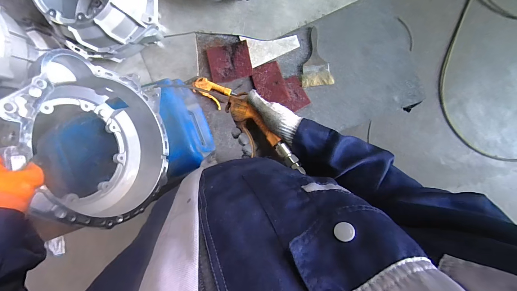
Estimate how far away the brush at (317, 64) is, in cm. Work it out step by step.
Opposite edges: (312, 27), (319, 86)
Actual size across the line of sight: about 20.8 cm
Size in pixels = sqrt((319 - 312)^2 + (86 - 27)^2) = 59 px
Focal length: about 240 px
Distance from the camera = focal length * actual size / size in pixels = 240 * 20.8 / 59 = 84.6 cm
